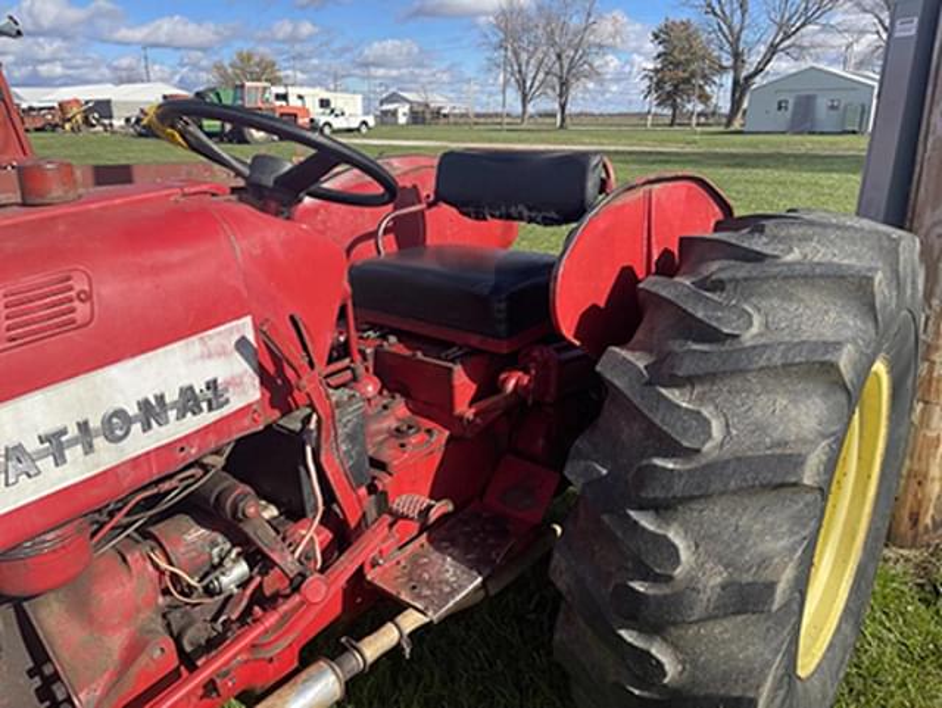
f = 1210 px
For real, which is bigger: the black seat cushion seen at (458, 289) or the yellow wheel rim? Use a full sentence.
Measured along its longest side, the larger of the black seat cushion seen at (458, 289) and the yellow wheel rim is the yellow wheel rim.
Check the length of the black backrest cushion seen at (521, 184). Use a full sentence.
Measured along its longest side, the black backrest cushion seen at (521, 184) is about 0.38 m.
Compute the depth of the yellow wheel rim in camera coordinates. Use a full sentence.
The yellow wheel rim has a depth from the camera of 2.71 m.
